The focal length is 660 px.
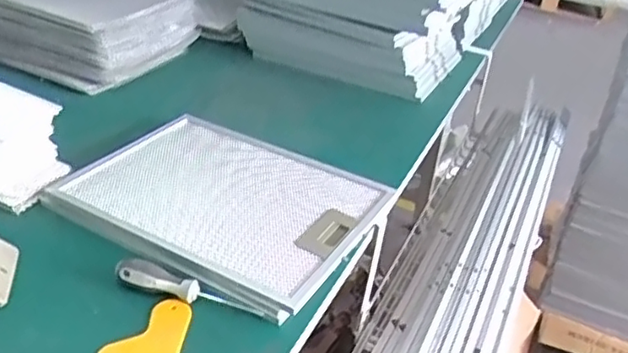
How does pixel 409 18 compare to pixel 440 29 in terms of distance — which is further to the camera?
pixel 440 29

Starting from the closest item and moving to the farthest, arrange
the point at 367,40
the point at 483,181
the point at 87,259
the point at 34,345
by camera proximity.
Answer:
the point at 34,345 → the point at 87,259 → the point at 367,40 → the point at 483,181

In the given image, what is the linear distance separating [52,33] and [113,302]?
20.86 inches

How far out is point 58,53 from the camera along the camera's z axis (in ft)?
3.35

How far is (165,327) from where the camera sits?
0.62 metres

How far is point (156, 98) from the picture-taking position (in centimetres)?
108.4

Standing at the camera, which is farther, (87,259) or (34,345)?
(87,259)

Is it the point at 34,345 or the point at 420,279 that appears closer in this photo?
the point at 34,345

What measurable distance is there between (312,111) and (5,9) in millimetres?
528

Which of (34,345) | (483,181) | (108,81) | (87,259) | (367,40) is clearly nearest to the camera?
(34,345)

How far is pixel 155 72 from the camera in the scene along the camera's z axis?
1.13 m

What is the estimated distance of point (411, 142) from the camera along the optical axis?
45.17 inches

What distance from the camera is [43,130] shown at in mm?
782

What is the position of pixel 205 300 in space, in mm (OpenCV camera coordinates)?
(-109, 125, 662)

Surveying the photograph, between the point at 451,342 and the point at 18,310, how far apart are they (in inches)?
20.52

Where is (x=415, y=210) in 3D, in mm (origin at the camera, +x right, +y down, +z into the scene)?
(319, 106, 2071)

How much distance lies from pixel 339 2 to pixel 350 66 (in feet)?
0.38

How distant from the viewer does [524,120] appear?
1.49 m

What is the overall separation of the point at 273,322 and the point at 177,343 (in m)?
0.10

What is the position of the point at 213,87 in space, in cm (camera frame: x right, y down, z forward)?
(-17.9, -16.0, 118.2)

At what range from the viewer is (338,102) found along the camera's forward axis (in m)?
1.19

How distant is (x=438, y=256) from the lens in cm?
107.4

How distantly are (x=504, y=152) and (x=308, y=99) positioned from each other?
48.6 cm
